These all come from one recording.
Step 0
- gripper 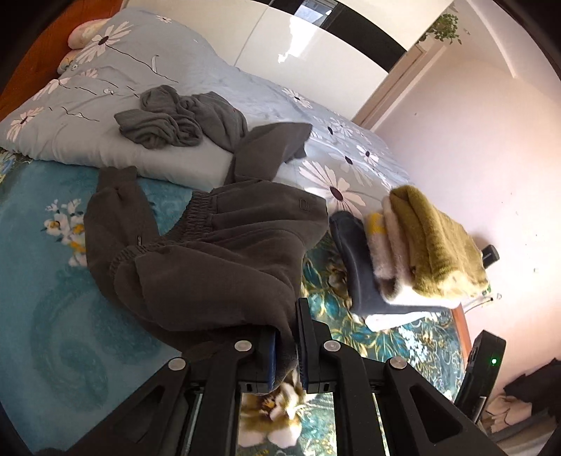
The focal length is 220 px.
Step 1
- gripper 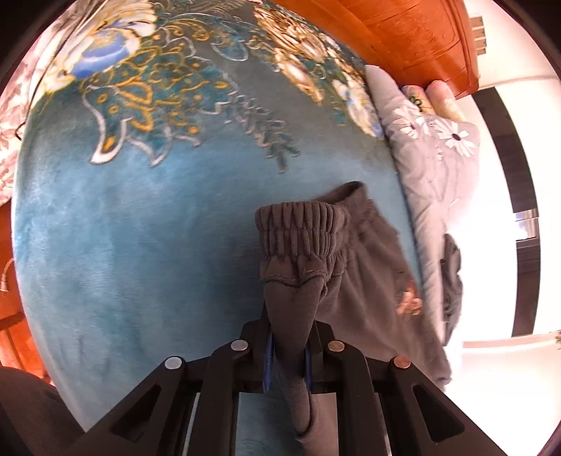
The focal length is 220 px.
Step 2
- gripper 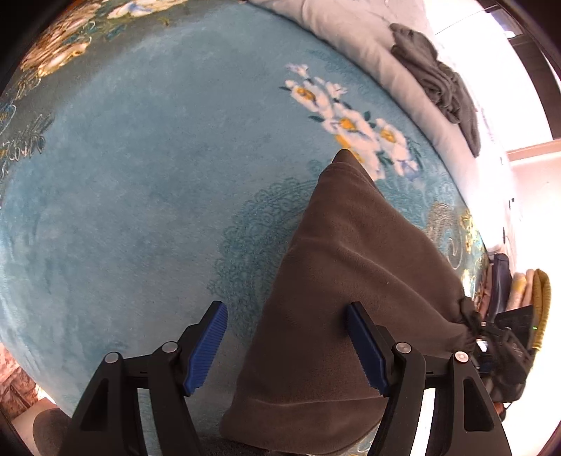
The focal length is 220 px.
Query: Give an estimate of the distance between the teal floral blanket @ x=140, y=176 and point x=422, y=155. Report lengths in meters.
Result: That's roughly 0.406 metres.
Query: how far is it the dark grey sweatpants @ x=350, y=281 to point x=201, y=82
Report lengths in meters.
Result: approx 0.239 metres
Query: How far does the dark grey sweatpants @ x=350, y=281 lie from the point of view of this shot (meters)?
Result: It's roughly 0.120 metres from the lens.
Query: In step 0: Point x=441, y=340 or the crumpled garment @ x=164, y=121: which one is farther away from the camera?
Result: Point x=441, y=340 is deeper.
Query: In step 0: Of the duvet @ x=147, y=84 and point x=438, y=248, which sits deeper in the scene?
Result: The more distant is the duvet @ x=147, y=84.
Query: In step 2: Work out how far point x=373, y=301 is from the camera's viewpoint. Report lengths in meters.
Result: About 0.121 metres from the camera.
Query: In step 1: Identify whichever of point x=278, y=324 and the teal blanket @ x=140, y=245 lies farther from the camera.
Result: The more distant is the teal blanket @ x=140, y=245.
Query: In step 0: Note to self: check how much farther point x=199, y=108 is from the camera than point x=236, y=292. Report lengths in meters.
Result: Around 0.296 metres deeper.
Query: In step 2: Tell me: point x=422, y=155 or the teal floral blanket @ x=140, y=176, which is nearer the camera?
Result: The teal floral blanket @ x=140, y=176, I think.
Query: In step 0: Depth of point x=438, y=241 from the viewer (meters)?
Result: It's about 0.273 metres away.
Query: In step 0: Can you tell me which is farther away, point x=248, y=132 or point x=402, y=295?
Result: The farther one is point x=248, y=132.
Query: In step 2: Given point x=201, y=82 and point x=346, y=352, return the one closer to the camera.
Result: Point x=346, y=352 is in front.
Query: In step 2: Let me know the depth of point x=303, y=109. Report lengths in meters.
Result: Maybe 0.214 metres.
